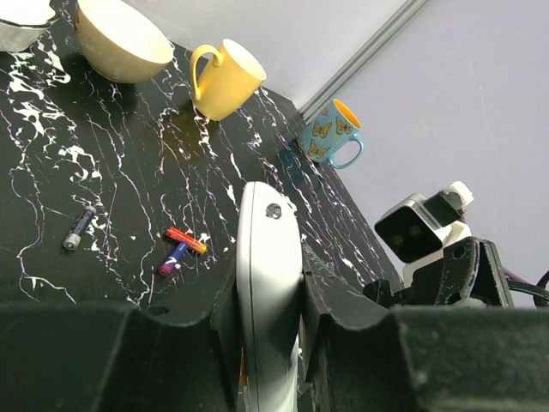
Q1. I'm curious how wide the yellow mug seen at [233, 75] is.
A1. Just about 4.5 in.

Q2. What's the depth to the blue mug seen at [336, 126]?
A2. I'd estimate 26.3 in.

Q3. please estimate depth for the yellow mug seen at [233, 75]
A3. It's 18.6 in away.

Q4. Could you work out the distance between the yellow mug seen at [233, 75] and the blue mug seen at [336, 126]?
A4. Straight line: 10.6 in.

